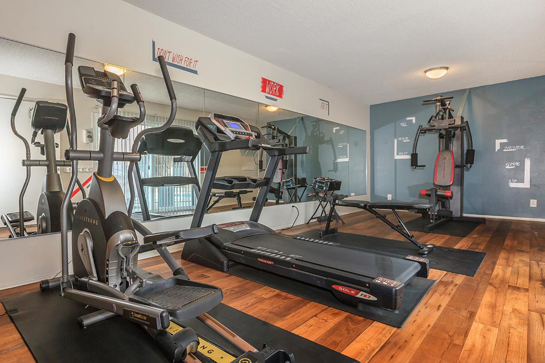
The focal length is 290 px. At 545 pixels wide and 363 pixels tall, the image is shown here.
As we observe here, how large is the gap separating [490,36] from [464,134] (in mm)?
2534

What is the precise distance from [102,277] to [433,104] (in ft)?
21.6

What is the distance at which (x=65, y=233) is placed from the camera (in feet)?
5.66

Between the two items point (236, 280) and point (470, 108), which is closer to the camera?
point (236, 280)

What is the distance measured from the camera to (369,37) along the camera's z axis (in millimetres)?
3539

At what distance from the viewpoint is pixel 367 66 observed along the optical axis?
449cm

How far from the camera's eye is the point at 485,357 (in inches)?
51.7

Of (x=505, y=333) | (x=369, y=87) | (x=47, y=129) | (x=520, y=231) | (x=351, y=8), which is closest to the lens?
(x=505, y=333)

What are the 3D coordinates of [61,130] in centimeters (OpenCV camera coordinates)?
(-170, -41, 236)

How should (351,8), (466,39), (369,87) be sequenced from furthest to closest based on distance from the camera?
(369,87) → (466,39) → (351,8)

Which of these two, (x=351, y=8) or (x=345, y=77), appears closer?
(x=351, y=8)

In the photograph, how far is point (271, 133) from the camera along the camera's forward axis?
446 cm

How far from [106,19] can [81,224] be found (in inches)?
73.4

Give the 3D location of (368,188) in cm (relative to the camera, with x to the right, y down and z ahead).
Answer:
(227, 17, 691)

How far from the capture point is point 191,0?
274cm

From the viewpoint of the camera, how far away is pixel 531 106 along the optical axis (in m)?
5.09

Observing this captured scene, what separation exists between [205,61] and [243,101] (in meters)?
0.70

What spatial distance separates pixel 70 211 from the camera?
2.45 m

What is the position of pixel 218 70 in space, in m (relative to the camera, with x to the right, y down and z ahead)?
(-0.66, -1.36, 3.58)

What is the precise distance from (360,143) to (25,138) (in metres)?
5.92

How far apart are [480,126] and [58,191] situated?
21.7ft

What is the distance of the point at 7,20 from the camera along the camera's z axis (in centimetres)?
209

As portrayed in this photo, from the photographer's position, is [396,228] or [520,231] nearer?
[396,228]
